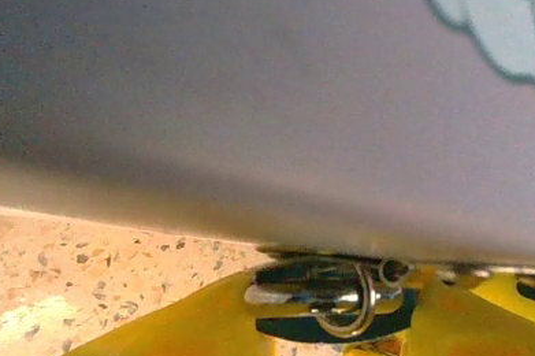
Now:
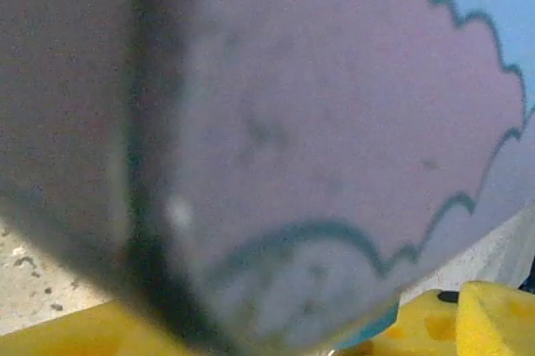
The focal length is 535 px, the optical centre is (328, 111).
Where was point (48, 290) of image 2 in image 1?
out of view
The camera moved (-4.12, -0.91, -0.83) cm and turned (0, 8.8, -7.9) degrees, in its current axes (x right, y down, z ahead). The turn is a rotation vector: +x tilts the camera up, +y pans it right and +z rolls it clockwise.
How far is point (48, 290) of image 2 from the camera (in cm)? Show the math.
In image 1: out of view, so can't triangulate
Depth by eye ~ 9.9 cm
